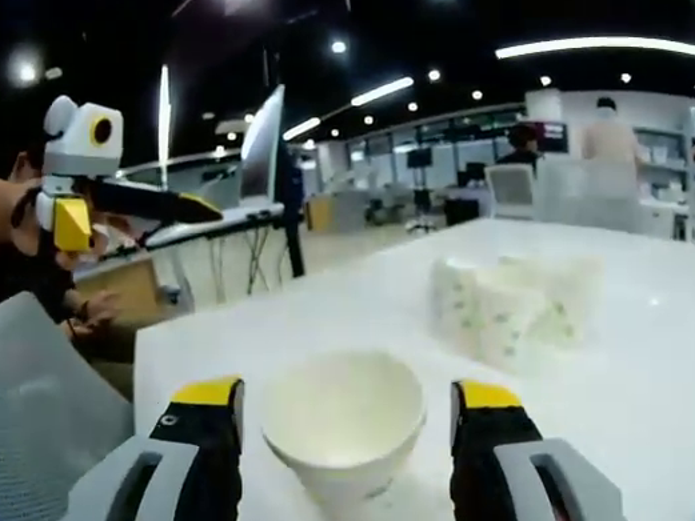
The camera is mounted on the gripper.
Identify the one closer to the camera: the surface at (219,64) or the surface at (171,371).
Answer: The surface at (171,371)
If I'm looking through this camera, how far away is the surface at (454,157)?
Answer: 4.88 m
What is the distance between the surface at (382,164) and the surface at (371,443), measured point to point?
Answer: 5.61 m
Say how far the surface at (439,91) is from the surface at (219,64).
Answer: 5.39 m
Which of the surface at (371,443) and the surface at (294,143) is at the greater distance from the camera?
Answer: The surface at (294,143)
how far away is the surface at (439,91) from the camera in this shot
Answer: 4.59 m
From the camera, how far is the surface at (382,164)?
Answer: 5.31 m
